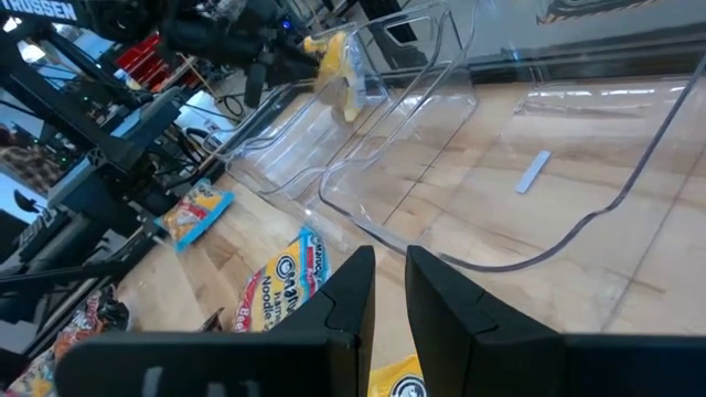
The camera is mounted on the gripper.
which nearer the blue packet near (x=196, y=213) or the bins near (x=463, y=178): bins
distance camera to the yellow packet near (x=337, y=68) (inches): 19.8
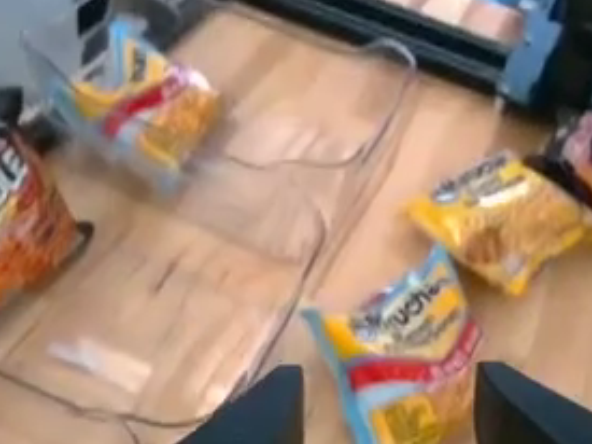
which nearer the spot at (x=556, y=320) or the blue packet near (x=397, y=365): blue packet near (x=397, y=365)
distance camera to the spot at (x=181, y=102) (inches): 21.8
